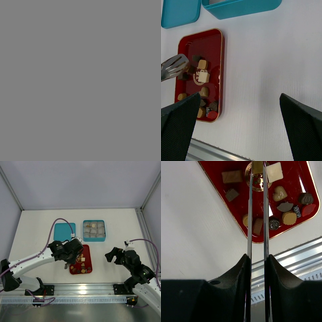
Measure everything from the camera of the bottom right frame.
Q1. Measure the width of the chocolate at (280,193) from the image.
Options: 1.5 centimeters | 2.6 centimeters | 0.9 centimeters
A1. 2.6 centimeters

Q2. For this image, determine the depth of the chocolate at (280,193).
Options: 3.7 centimeters | 13.4 centimeters | 7.1 centimeters | 25.5 centimeters
A2. 25.5 centimeters

Q3. How far is the red tray at (291,174) to the chocolate at (280,193)?
Options: 4.1 centimeters | 7.7 centimeters
A3. 4.1 centimeters

Q4. What is the distance between the camera and the red tray at (291,174)?
Options: 5.5 centimeters | 11.8 centimeters | 25.1 centimeters
A4. 25.1 centimeters

